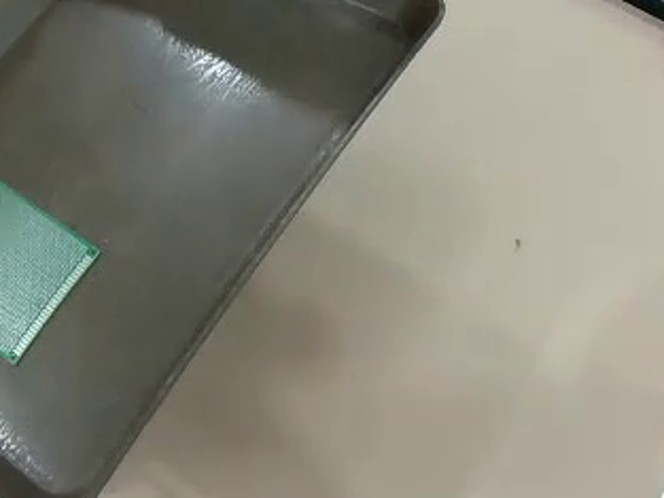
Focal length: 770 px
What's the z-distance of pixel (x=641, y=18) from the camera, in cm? Close to 68.1 centimetres.
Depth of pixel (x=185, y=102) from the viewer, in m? I'd say 0.510 metres.
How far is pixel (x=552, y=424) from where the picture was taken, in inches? Around 21.0 inches.
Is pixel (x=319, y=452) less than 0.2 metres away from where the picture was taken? No
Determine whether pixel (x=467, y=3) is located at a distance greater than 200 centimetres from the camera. No
